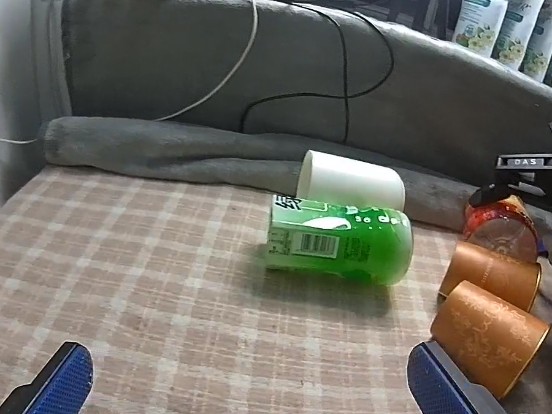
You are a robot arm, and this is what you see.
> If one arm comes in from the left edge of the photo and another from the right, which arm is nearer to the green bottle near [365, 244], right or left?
right
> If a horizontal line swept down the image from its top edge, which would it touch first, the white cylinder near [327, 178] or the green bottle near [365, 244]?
the white cylinder
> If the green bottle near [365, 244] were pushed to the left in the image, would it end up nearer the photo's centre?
yes
